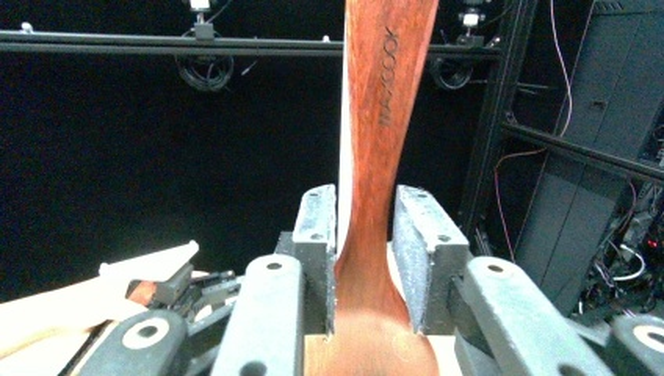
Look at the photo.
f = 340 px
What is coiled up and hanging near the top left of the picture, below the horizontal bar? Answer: a cable
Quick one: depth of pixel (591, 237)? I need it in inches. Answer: 44.9 inches.
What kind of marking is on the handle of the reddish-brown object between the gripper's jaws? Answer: dark printed lettering
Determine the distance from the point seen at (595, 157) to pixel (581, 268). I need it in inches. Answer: 18.2 inches.
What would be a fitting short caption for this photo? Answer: Robot gripper holding a wooden utensil
